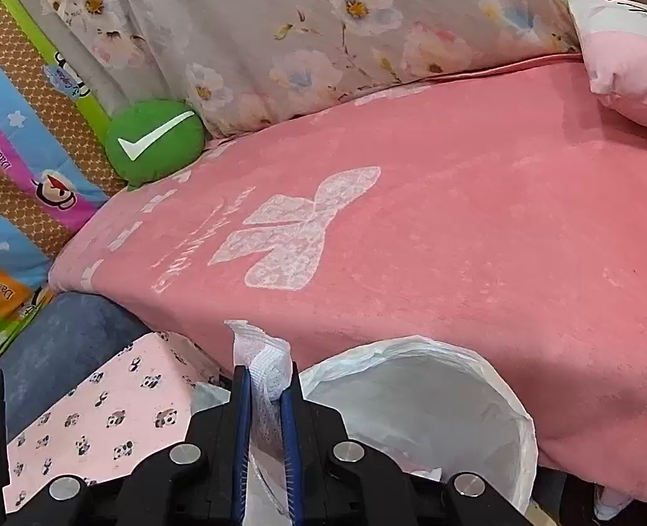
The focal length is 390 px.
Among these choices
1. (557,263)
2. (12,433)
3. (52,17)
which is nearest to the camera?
(557,263)

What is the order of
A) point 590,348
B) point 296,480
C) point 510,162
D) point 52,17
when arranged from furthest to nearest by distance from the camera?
point 52,17, point 510,162, point 590,348, point 296,480

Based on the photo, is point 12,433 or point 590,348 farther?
point 12,433

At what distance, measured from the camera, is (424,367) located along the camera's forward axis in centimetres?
34.4

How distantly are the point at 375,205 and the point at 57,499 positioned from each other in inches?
19.58

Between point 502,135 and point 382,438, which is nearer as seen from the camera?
point 382,438

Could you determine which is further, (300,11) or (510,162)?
(300,11)

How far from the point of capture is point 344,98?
95.2cm

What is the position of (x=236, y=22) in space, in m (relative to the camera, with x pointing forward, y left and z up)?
(0.850, 0.201, 0.627)

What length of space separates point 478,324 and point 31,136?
1261mm

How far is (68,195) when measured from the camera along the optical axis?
1.024 meters

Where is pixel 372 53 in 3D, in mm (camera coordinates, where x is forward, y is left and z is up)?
(812, -129, 486)

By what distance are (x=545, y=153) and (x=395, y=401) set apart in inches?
14.31

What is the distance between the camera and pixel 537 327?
11.32 inches

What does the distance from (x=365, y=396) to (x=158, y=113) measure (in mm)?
1173

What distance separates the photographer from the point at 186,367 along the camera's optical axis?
554 mm

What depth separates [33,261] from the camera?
0.940m

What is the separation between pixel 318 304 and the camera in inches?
16.46

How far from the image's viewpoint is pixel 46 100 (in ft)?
3.073

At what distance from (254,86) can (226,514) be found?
44.54 inches

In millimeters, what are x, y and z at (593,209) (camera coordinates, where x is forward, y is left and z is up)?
(340, -291, 60)

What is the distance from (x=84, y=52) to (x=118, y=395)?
115.2 cm

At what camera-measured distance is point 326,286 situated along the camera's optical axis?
436mm
